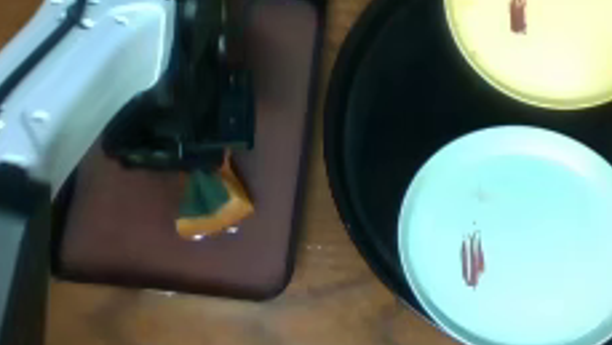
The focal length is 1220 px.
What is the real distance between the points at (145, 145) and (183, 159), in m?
0.026
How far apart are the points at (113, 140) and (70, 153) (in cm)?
25.3
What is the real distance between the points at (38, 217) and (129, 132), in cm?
34.0
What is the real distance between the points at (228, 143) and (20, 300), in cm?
33.3
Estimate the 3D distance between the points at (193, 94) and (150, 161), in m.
0.077
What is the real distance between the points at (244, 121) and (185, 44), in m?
0.133
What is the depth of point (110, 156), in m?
0.811
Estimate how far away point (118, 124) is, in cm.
81.9
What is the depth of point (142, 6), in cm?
61.3
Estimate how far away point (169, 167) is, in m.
0.826
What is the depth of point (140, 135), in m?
0.814
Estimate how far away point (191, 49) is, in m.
0.684
